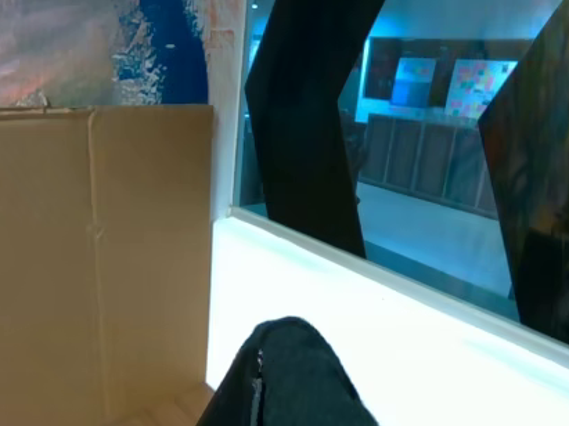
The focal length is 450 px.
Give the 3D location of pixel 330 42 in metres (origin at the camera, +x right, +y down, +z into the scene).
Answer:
(0.065, -0.245, 0.646)

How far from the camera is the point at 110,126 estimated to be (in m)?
0.63

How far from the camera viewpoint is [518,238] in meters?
0.51

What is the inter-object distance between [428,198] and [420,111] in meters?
0.11

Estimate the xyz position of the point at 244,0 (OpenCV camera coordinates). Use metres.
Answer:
(-0.067, -0.351, 0.738)

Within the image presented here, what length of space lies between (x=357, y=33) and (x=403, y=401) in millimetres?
492

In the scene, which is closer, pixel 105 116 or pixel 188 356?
pixel 105 116

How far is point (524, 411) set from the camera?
485 millimetres

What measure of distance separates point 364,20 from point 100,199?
44.9 centimetres

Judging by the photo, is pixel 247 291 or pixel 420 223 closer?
pixel 420 223

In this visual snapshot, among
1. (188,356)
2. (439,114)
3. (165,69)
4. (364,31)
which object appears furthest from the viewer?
(188,356)

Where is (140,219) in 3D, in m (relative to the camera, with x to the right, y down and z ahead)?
(-0.229, 0.010, 0.707)

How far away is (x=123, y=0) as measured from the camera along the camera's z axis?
0.60 meters

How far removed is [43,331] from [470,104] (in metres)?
0.65

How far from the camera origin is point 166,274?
0.78 meters

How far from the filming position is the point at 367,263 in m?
0.64

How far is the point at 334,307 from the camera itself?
652mm

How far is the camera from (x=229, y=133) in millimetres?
792

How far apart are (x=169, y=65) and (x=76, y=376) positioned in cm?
51.1

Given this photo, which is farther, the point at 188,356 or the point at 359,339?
the point at 188,356

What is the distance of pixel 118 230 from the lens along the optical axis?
0.68 meters

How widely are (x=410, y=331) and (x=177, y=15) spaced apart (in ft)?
1.82

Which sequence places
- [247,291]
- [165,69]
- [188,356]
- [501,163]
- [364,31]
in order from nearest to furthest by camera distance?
[501,163], [364,31], [165,69], [247,291], [188,356]
